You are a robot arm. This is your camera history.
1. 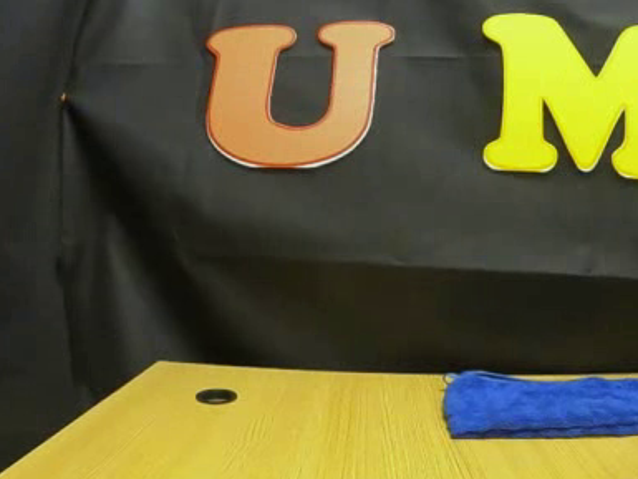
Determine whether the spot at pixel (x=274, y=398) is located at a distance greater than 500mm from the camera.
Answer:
Yes
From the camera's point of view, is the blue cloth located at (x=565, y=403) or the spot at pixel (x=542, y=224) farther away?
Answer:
spot at pixel (x=542, y=224)
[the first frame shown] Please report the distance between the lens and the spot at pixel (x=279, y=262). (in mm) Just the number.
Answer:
788
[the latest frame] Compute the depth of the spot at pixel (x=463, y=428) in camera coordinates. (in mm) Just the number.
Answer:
512
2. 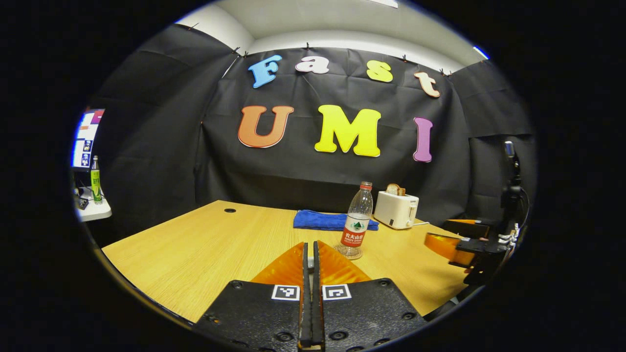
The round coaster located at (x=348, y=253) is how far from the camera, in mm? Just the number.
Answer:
357
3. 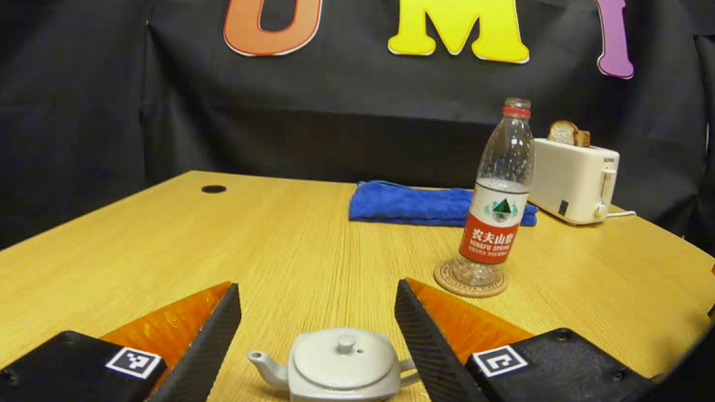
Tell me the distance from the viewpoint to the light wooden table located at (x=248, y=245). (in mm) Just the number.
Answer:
380
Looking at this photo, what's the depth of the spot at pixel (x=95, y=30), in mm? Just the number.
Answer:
469
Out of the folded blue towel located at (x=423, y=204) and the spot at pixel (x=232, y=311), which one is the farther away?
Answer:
folded blue towel located at (x=423, y=204)
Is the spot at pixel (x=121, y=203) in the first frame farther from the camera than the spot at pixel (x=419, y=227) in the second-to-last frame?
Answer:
Yes
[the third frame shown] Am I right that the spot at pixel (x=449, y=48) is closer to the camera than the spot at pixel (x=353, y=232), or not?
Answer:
No
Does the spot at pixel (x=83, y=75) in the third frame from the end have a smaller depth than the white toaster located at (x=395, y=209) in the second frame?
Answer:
No
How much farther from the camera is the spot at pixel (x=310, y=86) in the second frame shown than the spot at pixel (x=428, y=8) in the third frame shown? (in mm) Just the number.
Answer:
206
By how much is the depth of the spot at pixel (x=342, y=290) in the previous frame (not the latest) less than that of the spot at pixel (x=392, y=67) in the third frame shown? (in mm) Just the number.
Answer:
569
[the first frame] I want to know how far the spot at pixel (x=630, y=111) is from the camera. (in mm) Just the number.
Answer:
695
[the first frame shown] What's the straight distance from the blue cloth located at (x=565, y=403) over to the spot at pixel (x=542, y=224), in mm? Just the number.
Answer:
303
